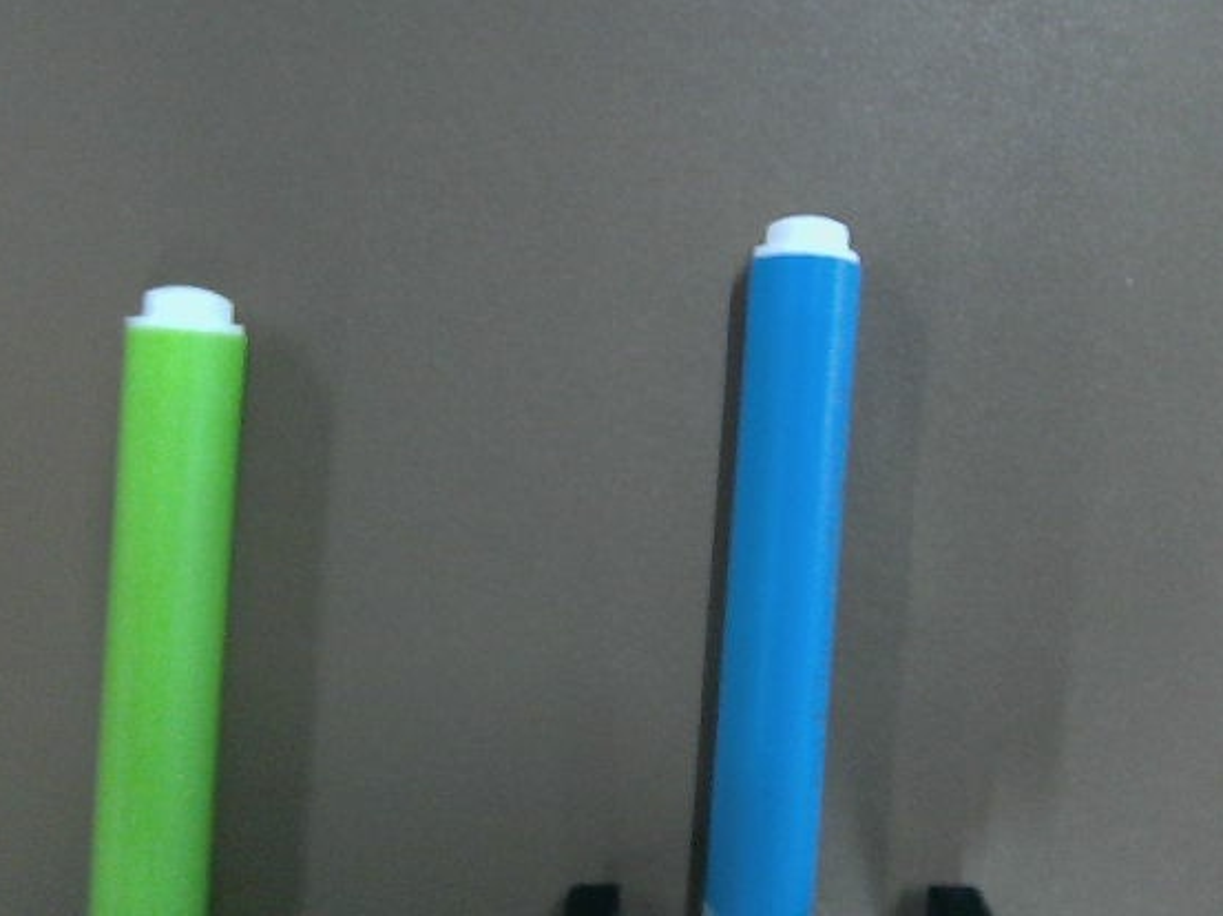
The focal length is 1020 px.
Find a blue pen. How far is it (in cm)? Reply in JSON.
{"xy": [803, 286], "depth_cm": 14.0}
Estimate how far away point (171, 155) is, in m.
0.151
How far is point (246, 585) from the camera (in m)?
0.150
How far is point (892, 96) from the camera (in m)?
0.154
